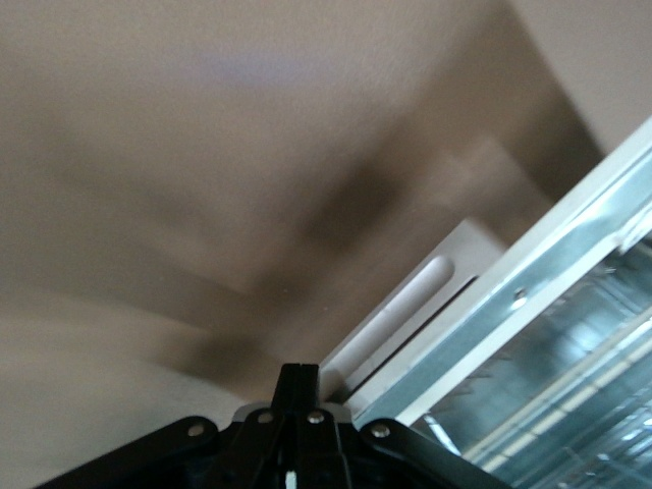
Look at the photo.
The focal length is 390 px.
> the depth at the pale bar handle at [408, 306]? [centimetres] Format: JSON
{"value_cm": 16.8}
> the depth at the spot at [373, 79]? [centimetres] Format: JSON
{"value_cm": 14.1}
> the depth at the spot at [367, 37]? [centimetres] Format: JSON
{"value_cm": 13.3}
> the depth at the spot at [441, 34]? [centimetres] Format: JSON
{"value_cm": 13.9}
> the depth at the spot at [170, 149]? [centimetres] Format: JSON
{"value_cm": 13.3}
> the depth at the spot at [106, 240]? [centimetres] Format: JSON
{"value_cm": 14.4}
